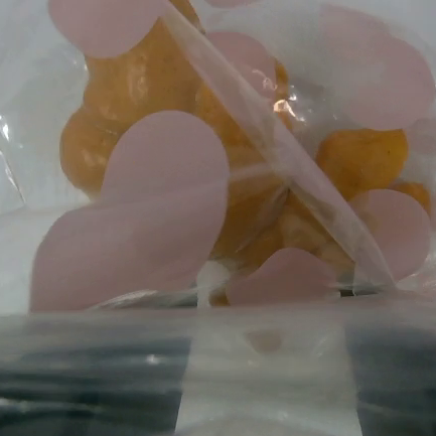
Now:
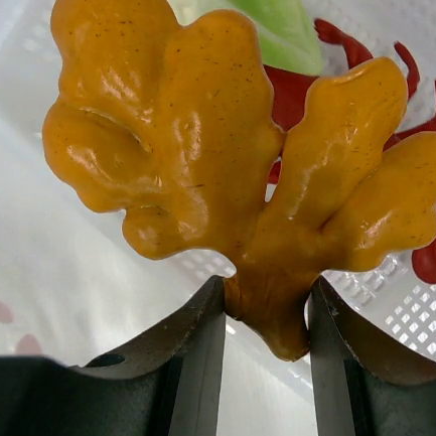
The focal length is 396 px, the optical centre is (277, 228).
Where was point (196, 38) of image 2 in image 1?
moved
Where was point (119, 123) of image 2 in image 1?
moved
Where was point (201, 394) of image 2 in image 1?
on the gripper
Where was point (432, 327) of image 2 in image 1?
out of view
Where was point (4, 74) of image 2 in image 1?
out of view
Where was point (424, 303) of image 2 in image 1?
out of view
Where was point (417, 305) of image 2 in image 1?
out of view
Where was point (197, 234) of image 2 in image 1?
moved
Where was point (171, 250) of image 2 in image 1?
moved
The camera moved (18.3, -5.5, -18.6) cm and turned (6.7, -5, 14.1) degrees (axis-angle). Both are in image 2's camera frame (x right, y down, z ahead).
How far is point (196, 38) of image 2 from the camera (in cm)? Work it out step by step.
Same point in image 1: it moved, so can't triangulate
Estimated depth ~ 10.7 cm
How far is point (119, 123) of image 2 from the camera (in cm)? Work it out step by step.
Same point in image 1: it moved, so can't triangulate
Estimated depth ~ 11.2 cm
